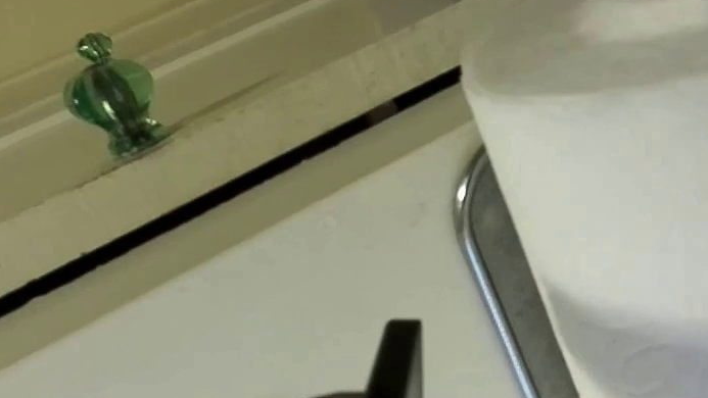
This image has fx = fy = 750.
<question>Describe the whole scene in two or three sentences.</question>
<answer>The view is tilted over a pale counter, with a large white cylindrical object that looks like a paper roll on the right, partly covering a metal-rimmed basin. At the upper left, a translucent green ornament stands on a cream ledge, with a dark gap running below the ledge. A blurry dark shape pokes in at the bottom edge, probably part of the gripper.</answer>
<question>What's the depth of the spot at (497, 76) in this frame? Measure in inches. Answer in JSON.</question>
<answer>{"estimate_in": 6.4}</answer>
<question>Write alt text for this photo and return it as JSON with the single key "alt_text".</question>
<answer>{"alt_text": "A tilted view of a pale countertop with a green glass-like ornament on a ledge, a large white roll-shaped object and part of a metal-rimmed sink."}</answer>
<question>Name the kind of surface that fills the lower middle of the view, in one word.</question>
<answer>Countertop</answer>
<question>Tell me how far into the scene the point seen at (524, 333) sits, measured from the camera. Measure in inches. Answer in JSON.</question>
<answer>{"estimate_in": 10.7}</answer>
<question>Give the 3D distance separating the point seen at (524, 333) and the spot at (31, 19). Measure in inches. Answer in JSON.</question>
<answer>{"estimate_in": 37.0}</answer>
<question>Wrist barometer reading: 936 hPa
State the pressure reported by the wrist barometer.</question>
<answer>936 hPa</answer>
<question>What distance separates the spot at (363, 188) from the spot at (497, 76)? Measure in inches. Answer in JSON.</question>
<answer>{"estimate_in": 3.6}</answer>
